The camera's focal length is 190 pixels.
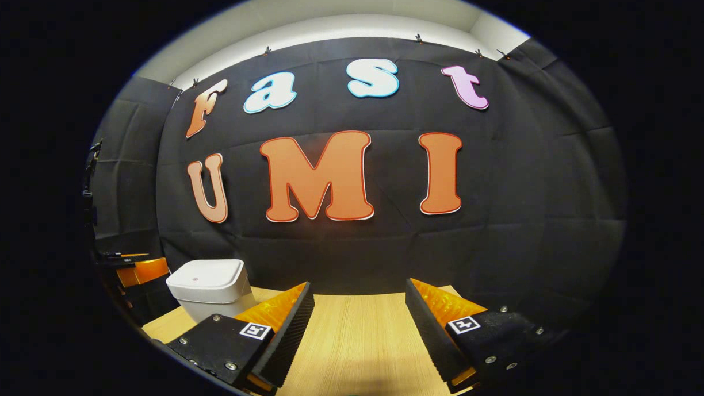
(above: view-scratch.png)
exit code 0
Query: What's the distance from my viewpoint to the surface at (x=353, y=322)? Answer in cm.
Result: 50.7
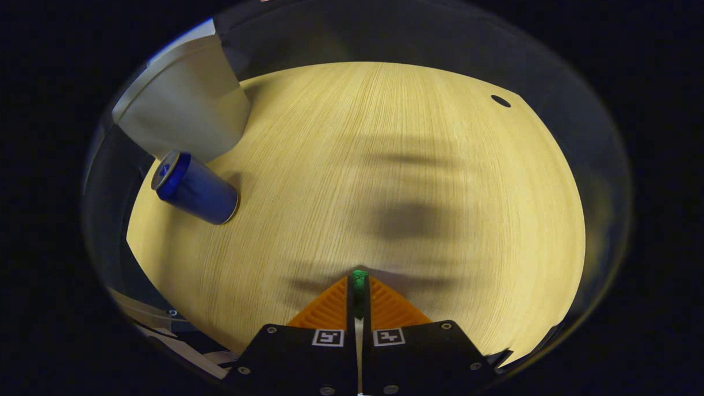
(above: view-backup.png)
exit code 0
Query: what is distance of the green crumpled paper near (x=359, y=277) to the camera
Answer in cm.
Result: 12.7
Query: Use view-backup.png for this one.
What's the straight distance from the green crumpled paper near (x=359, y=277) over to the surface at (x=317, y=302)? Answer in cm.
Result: 4.5
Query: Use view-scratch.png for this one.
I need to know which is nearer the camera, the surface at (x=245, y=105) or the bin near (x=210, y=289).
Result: bin near (x=210, y=289)
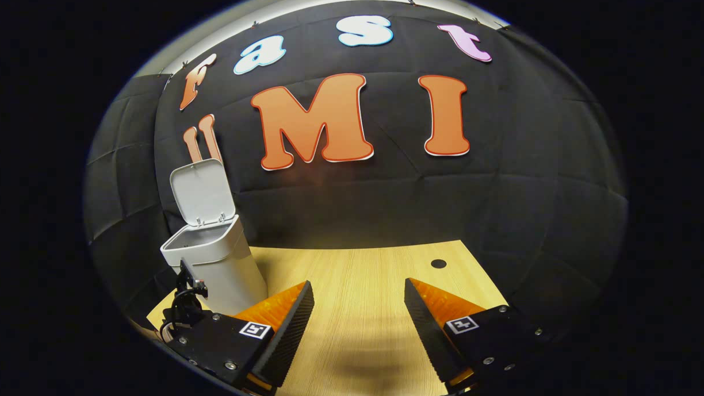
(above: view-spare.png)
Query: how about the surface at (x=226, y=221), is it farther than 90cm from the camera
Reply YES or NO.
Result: NO
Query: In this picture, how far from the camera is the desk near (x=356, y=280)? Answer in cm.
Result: 50.5
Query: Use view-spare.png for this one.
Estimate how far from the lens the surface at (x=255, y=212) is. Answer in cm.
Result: 59.4
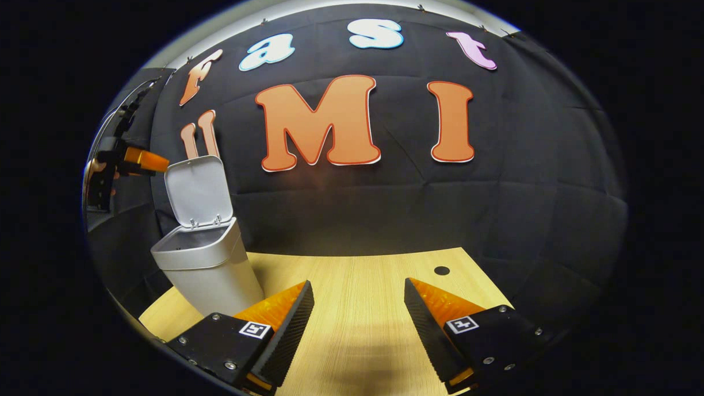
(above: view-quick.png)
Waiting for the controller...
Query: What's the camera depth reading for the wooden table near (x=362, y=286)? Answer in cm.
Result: 48.0
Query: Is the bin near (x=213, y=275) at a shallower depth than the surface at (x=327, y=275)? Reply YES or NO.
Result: YES
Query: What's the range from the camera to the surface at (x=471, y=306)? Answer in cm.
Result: 7.6
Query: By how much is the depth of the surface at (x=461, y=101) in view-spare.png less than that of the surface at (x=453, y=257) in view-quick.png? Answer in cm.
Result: 17.6
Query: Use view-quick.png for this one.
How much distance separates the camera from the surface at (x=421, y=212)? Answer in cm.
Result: 52.2
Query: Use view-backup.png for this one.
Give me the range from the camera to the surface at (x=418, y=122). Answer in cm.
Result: 22.7
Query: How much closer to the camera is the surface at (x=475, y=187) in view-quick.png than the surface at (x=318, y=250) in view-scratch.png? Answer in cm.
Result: 16.2
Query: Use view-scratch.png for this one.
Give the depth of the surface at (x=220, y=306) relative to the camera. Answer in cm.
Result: 24.9
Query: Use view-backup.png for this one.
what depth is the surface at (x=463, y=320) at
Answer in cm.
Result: 12.0
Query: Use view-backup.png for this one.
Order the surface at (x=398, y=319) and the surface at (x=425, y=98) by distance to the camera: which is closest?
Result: surface at (x=398, y=319)
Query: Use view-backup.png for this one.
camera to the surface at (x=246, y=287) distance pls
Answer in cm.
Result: 16.2
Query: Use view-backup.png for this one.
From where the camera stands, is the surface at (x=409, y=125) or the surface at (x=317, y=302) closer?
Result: surface at (x=317, y=302)
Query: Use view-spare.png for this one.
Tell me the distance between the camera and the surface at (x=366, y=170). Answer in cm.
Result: 49.7
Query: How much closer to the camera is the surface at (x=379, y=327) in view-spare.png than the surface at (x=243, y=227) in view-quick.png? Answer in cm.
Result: 25.4
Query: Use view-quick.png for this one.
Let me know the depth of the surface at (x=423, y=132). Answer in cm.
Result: 42.4
